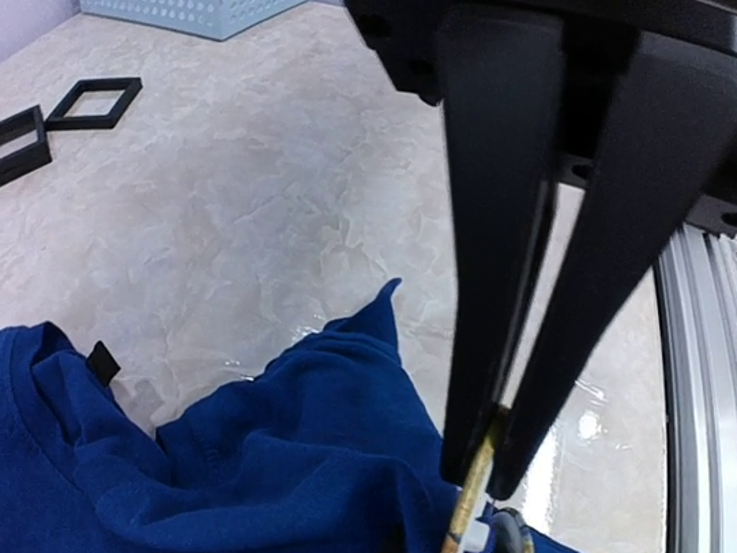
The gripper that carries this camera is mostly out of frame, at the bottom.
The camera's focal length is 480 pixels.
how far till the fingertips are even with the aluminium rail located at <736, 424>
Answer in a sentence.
It's 13.9 centimetres.
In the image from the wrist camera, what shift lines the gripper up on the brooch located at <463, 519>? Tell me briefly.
Just 0.5 centimetres to the right and 2.3 centimetres up.
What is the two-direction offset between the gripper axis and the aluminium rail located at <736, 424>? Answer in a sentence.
To line the gripper up with the aluminium rail located at <736, 424> in its own frame, it should move 19.5 centimetres to the right and 9.6 centimetres down.
